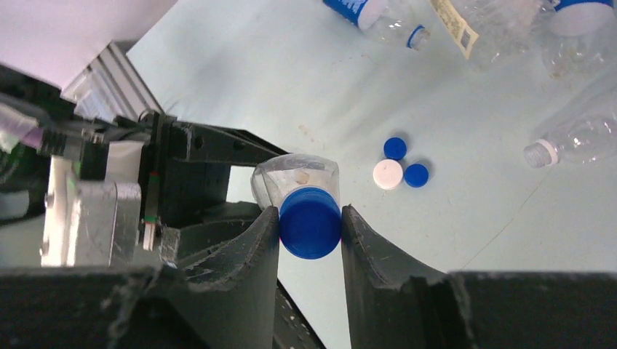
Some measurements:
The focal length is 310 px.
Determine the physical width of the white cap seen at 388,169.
about 3.7 centimetres
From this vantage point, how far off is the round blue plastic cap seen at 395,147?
about 41.8 centimetres
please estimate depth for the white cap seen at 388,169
about 41.4 centimetres
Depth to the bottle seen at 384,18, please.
about 42.0 centimetres
